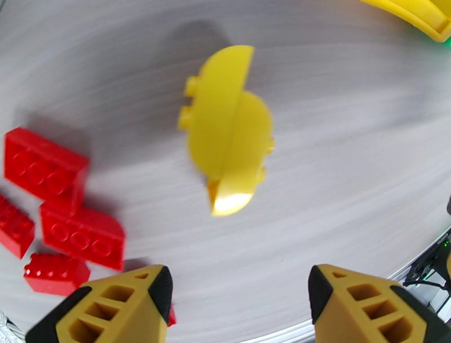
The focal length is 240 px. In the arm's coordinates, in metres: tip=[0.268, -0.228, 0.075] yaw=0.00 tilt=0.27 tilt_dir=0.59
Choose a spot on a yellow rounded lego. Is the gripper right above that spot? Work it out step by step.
Yellow rounded lego: pixel (228, 132)
Where the gripper would land: (212, 207)
Gap right in the image ≈ 0.003 m
Gap up in the image ≈ 0.055 m
Image right, in the arm's axes = (cos(yaw), sin(yaw)) = (cos(0.00), sin(0.00)) = (1.000, 0.000)
Image up, in the arm's axes = (-sin(yaw), cos(yaw)) = (0.000, 1.000)
Move = gap right * image right + gap up * image up = 0.003 * (1.000, 0.000) + 0.055 * (0.000, 1.000) = (0.003, 0.055) m
Target = tip + move = (0.268, -0.228) + (0.003, 0.055) = (0.271, -0.173) m
Length of the move = sqrt(0.003^2 + 0.055^2) = 0.055 m
Lined up (within 0.02 m)? 0.055 >= 0.02, so no
